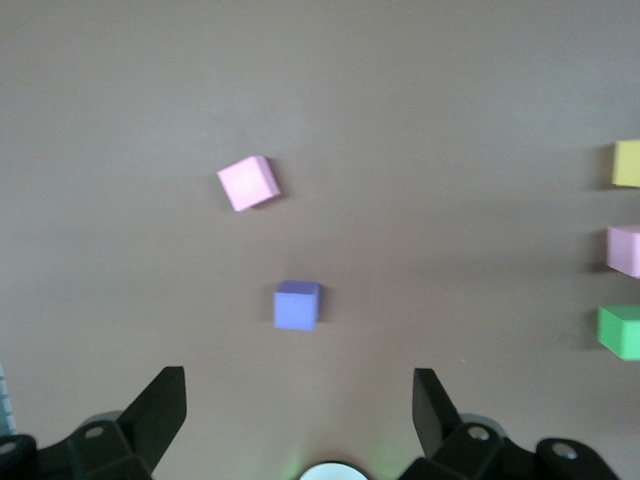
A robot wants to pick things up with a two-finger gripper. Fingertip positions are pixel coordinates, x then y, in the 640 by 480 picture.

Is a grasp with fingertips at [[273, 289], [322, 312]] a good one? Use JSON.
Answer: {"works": true}

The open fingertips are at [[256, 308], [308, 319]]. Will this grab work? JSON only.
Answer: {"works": false, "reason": "finger_hits_object"}

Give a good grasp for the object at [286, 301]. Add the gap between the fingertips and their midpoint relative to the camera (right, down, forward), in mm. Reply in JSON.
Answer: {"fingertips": [[272, 302], [323, 306]], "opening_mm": 83, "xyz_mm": [-41, 97, 629]}

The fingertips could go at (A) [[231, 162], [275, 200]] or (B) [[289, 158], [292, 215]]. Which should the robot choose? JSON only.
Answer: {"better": "A", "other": "misses"}

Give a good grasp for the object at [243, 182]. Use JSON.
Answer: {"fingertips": [[246, 154], [258, 209]]}

